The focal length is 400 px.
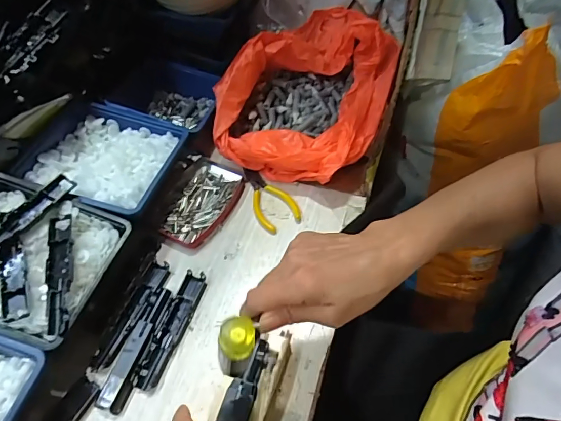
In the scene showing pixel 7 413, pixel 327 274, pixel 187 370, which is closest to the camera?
pixel 327 274

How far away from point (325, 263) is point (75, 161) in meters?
0.361

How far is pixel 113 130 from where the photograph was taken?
518 mm

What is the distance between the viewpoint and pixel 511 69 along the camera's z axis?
17.37 inches

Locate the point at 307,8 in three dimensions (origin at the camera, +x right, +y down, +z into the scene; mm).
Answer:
(43, -320, 635)

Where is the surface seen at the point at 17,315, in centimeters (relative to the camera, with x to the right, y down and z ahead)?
(-23.9, 9.6, 36.3)

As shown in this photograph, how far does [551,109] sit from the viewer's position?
0.509 metres

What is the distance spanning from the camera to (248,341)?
26.1 cm

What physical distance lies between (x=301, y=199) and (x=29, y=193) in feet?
1.003

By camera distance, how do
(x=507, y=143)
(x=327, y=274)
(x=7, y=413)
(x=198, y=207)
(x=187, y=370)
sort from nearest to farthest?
(x=327, y=274)
(x=7, y=413)
(x=187, y=370)
(x=198, y=207)
(x=507, y=143)

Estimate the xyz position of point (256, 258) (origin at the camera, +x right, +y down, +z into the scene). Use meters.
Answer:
(-0.028, 0.054, 0.458)

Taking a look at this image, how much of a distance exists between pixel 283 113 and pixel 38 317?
1.218 ft

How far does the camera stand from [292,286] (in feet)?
0.905

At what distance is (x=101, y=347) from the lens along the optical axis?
395mm

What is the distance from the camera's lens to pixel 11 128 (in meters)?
0.448

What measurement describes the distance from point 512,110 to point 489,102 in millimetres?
41

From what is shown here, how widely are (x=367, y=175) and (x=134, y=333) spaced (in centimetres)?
32.1

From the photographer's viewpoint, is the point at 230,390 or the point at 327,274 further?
the point at 230,390

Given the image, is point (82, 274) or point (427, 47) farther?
point (427, 47)

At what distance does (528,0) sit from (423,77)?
18.5 cm

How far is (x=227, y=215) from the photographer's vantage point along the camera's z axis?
0.489 meters

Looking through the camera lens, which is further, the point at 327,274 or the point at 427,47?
the point at 427,47

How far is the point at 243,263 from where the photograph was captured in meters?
0.453
